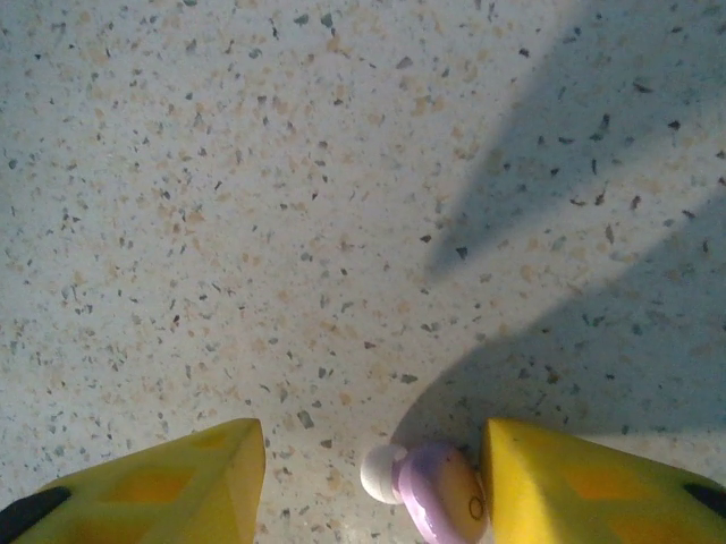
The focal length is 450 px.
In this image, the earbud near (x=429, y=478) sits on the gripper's right.
